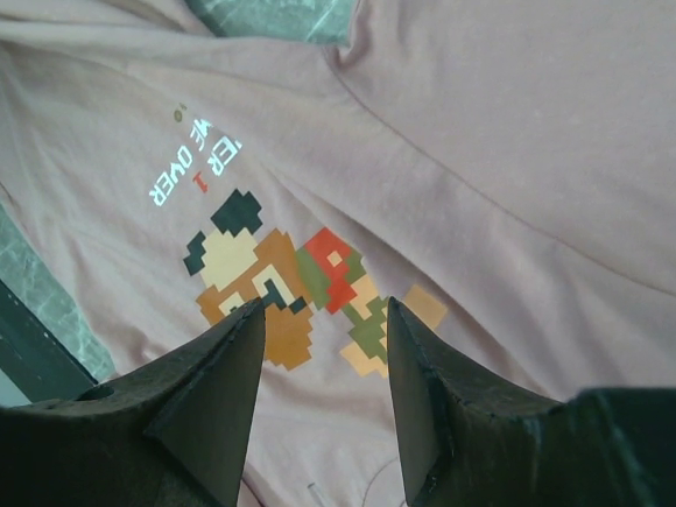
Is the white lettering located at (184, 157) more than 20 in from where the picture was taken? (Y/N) N.
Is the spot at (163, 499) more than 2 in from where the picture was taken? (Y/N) Y.
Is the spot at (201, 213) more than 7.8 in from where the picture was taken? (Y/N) Y.
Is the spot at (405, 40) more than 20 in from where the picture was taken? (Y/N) N.
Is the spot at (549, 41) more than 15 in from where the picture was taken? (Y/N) N.
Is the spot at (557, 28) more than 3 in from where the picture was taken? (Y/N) Y.
